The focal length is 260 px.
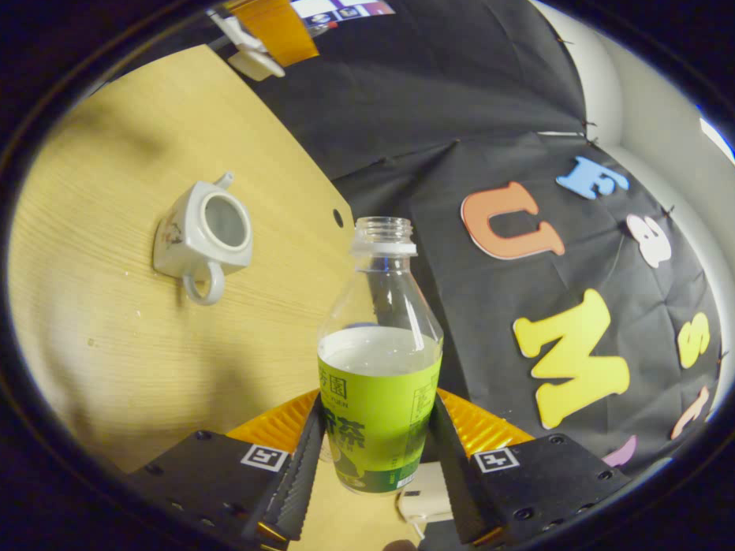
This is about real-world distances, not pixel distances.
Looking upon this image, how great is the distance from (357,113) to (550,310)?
874 mm

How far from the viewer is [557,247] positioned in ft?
1.887

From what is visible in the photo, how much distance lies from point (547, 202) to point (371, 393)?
888mm

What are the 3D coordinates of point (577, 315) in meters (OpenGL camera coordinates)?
(0.535, -0.114, -0.472)

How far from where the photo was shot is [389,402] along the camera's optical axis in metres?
0.092

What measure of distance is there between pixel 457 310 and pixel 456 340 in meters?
0.083

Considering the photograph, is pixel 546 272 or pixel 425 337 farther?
pixel 546 272

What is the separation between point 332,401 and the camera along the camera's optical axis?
0.337ft

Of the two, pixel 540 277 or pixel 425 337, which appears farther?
pixel 540 277

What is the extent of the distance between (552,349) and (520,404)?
0.554 feet

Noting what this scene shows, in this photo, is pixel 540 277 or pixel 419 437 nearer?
pixel 419 437

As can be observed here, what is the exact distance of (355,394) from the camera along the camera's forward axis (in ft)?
0.309

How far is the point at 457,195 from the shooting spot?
2.409 ft

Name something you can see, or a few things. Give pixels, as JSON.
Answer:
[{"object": "pale lid", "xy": [255, 61]}, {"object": "white teapot", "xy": [202, 236]}]

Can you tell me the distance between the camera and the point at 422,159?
829 mm

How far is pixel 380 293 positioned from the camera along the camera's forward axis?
0.348 ft

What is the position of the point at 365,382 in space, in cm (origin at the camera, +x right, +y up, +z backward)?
(-0.1, -4.8, -9.2)

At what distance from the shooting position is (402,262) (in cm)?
11.2
